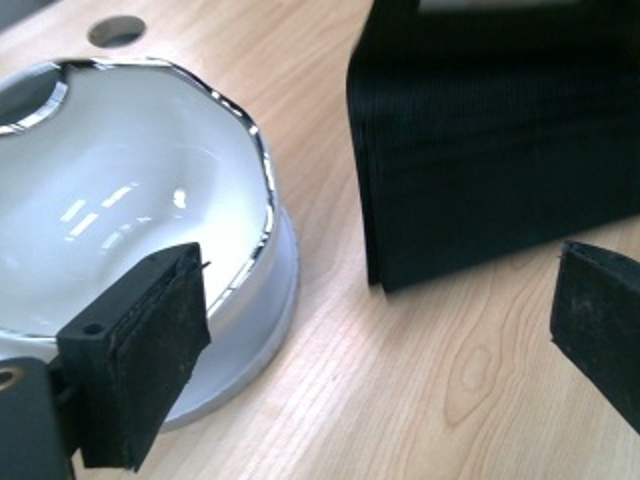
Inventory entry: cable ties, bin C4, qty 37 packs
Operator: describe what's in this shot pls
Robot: A wrist-camera view shows black gripper fingers over a wood-grain table, with a shiny-rimmed white round bowl on the left and a dark, flat-sided object at the upper right.
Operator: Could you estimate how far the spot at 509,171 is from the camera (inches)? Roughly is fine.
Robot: 8 in
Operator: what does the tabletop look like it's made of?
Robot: Wood or wood-look laminate
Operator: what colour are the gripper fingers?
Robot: The gripper fingers are black.
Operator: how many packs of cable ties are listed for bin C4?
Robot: Bin C4 is listed with 37 packs of cable ties.
